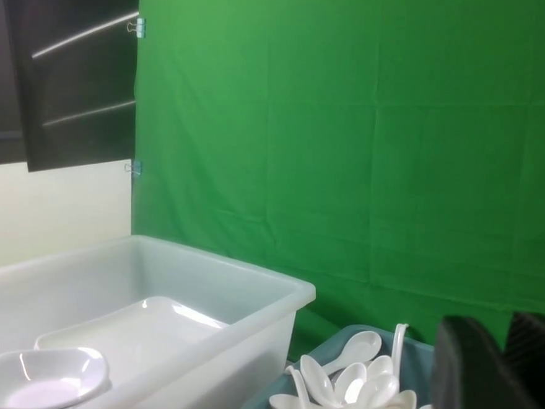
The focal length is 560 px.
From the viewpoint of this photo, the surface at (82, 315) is 93.0 cm away.
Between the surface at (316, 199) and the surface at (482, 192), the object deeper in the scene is the surface at (316, 199).
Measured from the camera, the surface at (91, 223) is 200.3 cm away.
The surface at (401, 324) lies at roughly 78.8 cm from the camera.
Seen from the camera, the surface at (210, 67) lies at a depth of 93.3 cm.
